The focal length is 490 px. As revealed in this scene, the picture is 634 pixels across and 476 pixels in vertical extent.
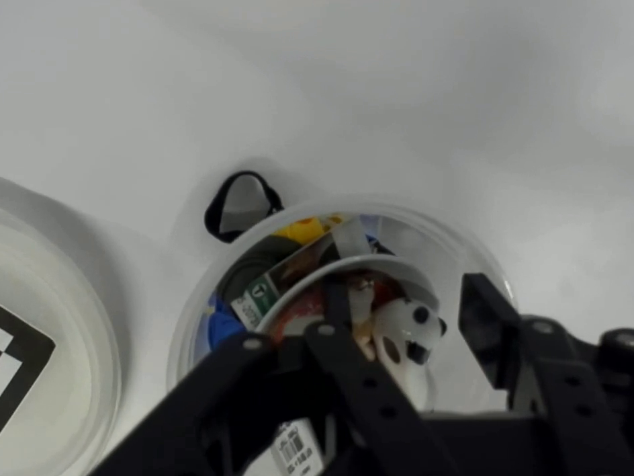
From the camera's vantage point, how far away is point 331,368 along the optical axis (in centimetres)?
10.3

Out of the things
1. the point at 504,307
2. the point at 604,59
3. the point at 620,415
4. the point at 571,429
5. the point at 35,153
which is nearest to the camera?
the point at 571,429

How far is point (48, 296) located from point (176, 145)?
0.077 meters

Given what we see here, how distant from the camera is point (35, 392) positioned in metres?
0.195

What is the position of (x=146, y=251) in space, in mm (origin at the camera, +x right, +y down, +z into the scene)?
(-72, 6, 208)

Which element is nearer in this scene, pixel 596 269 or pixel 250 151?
pixel 250 151

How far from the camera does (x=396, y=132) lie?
0.223 metres

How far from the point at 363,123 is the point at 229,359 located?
139 millimetres

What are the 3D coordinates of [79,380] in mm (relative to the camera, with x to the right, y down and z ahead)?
(-95, 57, 197)

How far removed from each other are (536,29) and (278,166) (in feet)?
0.448

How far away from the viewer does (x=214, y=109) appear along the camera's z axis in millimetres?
205

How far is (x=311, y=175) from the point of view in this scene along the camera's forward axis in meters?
0.218

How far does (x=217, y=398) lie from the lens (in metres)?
0.098

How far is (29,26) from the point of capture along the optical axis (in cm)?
18.6

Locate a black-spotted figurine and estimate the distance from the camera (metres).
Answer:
(400,329), 0.175 metres

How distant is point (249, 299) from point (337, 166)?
7.1cm

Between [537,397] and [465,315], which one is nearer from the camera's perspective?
[537,397]

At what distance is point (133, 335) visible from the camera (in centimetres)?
21.3
